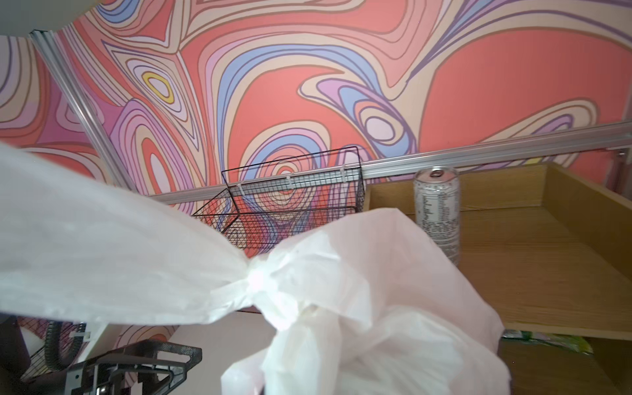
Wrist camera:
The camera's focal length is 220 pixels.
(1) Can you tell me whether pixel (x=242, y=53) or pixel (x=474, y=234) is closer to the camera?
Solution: Pixel (x=474, y=234)
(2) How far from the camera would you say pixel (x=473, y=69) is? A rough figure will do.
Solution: About 395 millimeters
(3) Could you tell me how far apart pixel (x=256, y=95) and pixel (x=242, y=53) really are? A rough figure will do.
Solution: About 88 millimeters
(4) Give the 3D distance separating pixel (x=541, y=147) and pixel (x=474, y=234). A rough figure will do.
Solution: About 182 millimeters
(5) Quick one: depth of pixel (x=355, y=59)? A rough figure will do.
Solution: About 449 millimeters
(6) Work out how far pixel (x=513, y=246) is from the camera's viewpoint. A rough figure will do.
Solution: About 363 millimeters
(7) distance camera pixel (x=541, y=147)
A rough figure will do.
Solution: About 393 millimeters
